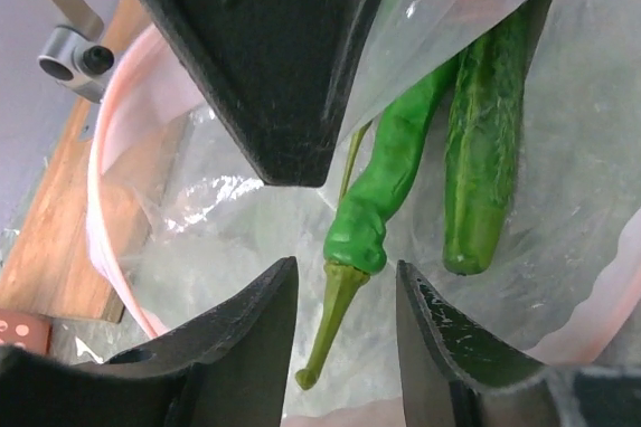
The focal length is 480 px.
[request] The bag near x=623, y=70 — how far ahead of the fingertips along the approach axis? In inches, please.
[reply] 3.7 in.
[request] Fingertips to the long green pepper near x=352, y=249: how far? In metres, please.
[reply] 0.031 m.
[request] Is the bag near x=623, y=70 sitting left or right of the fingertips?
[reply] Right.
